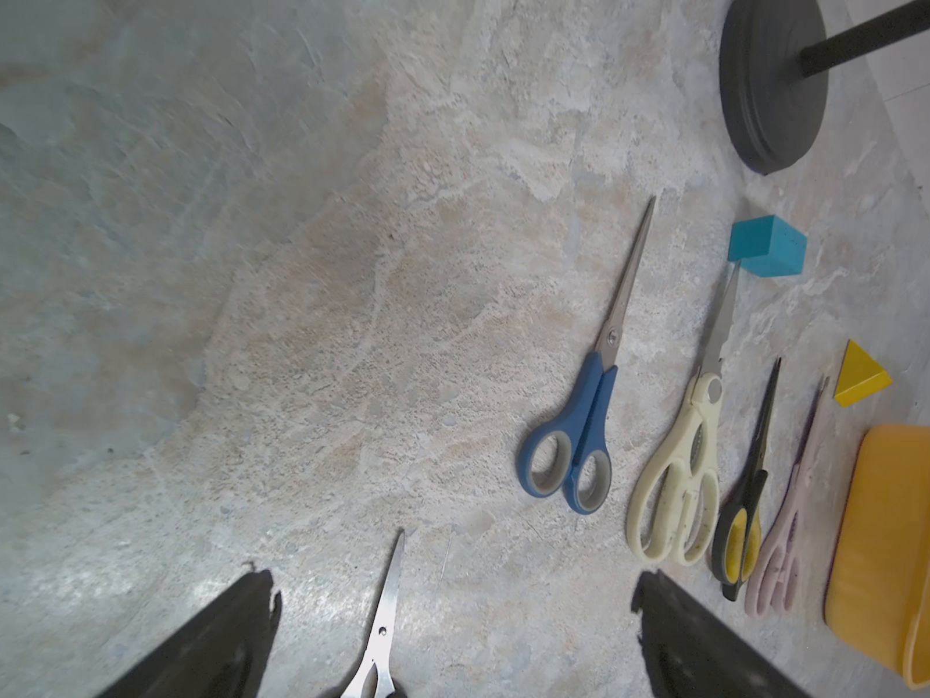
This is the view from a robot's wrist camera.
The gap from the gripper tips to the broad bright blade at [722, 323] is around 254 mm.
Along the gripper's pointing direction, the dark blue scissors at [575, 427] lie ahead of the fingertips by 104 mm.
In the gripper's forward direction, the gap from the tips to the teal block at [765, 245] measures 192 mm.
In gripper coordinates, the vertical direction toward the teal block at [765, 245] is up.
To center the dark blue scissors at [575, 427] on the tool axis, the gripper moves 60 mm to the right and 30 mm down.
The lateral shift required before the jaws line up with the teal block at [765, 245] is 196 mm to the right.
